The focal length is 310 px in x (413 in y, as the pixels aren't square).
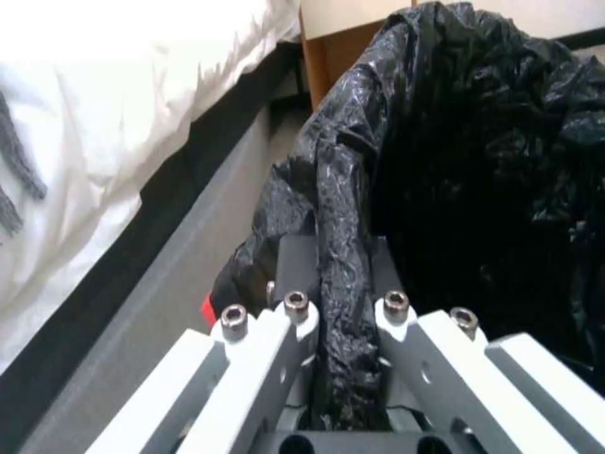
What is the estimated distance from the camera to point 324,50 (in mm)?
1343

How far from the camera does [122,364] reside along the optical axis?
43.2cm

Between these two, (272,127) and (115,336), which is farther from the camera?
(272,127)

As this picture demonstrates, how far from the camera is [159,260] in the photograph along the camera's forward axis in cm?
51.2

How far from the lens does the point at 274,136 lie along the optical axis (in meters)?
1.33

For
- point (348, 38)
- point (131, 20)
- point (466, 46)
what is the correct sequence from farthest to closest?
point (348, 38)
point (131, 20)
point (466, 46)

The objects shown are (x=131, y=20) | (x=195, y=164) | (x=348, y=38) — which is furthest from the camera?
(x=348, y=38)

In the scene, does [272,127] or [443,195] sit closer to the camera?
[443,195]

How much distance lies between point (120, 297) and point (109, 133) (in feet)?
0.59

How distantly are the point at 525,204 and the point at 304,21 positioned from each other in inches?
41.05

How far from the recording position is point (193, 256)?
57.0cm

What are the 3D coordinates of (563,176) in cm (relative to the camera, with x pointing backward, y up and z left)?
(-17.0, 2.1, -14.6)

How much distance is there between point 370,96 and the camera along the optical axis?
0.12 metres

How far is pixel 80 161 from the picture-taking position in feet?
1.15

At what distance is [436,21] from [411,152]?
47 mm

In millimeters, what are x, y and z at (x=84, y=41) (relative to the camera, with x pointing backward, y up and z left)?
(-357, 164, 259)

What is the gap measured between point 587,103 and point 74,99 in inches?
17.66

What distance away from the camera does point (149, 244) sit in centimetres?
50.0

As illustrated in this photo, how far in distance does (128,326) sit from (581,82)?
51.3 centimetres

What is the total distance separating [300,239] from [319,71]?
1.22 metres

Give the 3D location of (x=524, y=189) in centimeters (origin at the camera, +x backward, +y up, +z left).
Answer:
(-17.7, 1.7, -12.8)

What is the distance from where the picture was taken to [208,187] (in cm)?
66.5

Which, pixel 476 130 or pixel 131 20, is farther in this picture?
pixel 131 20
